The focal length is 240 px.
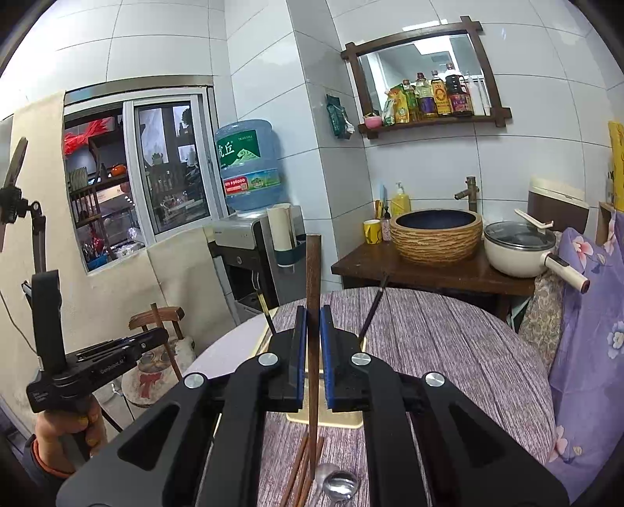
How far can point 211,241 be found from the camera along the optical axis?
1.091 metres

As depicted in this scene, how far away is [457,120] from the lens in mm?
774

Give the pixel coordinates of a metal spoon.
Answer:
[339, 484]

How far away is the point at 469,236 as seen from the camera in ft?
2.256

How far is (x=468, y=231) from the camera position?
682 mm

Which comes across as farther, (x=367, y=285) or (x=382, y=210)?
(x=382, y=210)

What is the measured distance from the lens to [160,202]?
93.8 centimetres

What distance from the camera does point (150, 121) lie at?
82.3 centimetres

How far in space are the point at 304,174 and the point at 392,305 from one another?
2.149ft

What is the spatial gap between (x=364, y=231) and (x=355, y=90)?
2.544 feet

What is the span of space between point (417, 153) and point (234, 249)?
0.963 meters

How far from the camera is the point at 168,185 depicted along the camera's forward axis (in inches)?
38.11

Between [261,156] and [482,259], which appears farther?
[261,156]

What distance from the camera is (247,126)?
844 millimetres

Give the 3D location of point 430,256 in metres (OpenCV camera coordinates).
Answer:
(0.402, 0.016, 0.750)

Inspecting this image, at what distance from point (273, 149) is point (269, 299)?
64.7 cm

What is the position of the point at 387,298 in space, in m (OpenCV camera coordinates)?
(0.217, 0.135, 0.666)

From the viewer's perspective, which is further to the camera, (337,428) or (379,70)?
(379,70)
